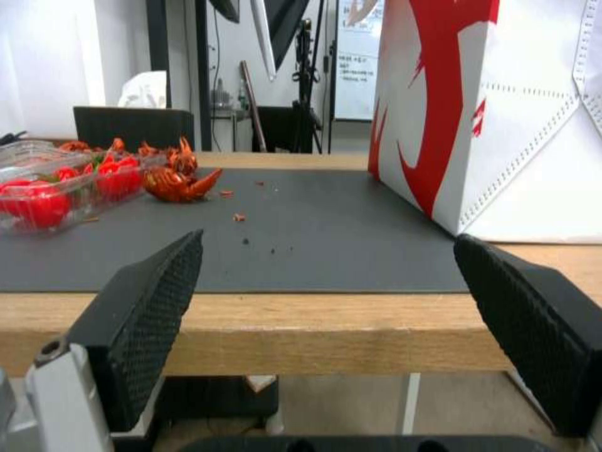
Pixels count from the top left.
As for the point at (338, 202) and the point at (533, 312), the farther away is the point at (338, 202).
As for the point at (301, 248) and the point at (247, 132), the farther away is the point at (247, 132).
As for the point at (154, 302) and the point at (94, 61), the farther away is the point at (94, 61).
